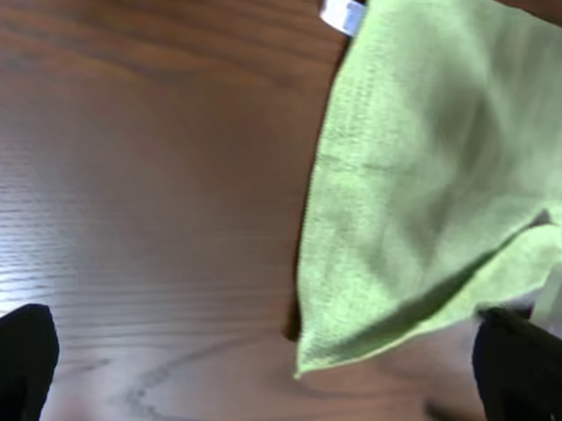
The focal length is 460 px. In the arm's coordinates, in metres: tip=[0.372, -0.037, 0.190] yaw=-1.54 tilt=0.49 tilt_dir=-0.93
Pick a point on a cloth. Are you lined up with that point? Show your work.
Cloth: at (477, 95)
Spot straight below the gripper: (124, 165)
Gap right in the picture ≈ 0.281 m
Gap up in the picture ≈ 0.043 m
Picture right, in the arm's axes = (cos(yaw), sin(yaw)) = (cos(-1.54), sin(-1.54)) = (0.031, -1.000)
Picture up, in the arm's axes = (-sin(yaw), cos(yaw)) = (1.000, 0.031)
Move = gap right × picture right + gap up × picture up = 0.281 × (0.031, -1.000) + 0.043 × (1.000, 0.031) = (0.052, -0.280) m
Target = tip + move = (0.372, -0.037) + (0.052, -0.280) = (0.424, -0.317) m
Distance to move = √(0.052² + (-0.280)²) = 0.285 m
Lined up (within 0.02 m)? 0.285 ≥ 0.02, so no
